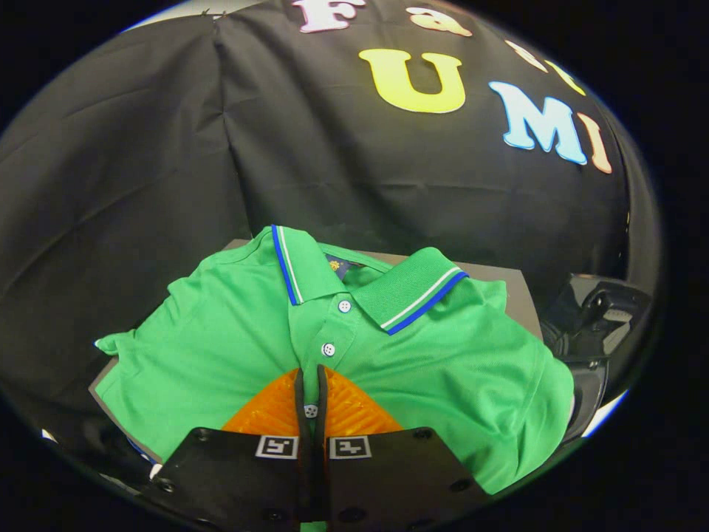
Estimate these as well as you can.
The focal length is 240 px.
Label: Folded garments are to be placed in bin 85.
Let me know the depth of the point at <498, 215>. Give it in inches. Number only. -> 27.4
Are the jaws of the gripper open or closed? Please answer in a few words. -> Nearly closed
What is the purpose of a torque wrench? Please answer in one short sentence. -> A torque wrench is used to tighten a fastener to a specified torque.
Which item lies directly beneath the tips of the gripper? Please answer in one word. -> Shirt
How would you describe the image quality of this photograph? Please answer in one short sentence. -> The image is brightly lit and reasonably clear, with strong fisheye distortion and dark corners.
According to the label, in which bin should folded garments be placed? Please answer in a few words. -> Bin 85
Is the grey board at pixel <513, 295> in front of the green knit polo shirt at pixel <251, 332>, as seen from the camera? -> no
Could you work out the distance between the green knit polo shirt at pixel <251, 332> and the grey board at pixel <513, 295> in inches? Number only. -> 9.8
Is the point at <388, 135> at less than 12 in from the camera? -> no
